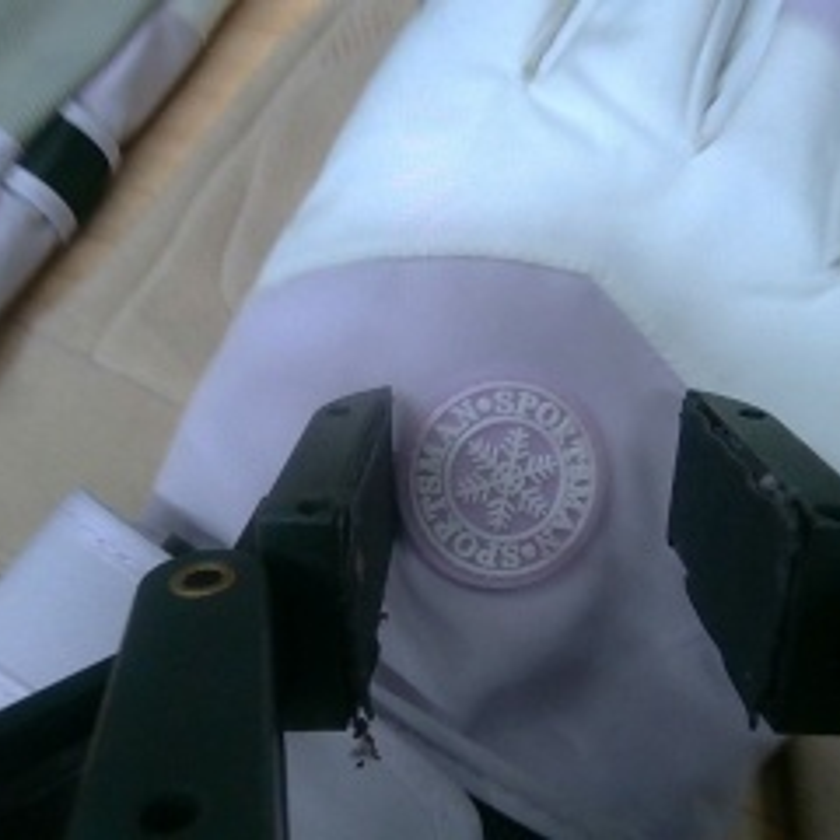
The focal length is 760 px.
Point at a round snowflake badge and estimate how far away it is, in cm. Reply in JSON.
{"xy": [505, 474], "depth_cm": 9.9}
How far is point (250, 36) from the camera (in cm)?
20.4
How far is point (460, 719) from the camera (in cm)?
9.1
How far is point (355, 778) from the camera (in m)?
0.080
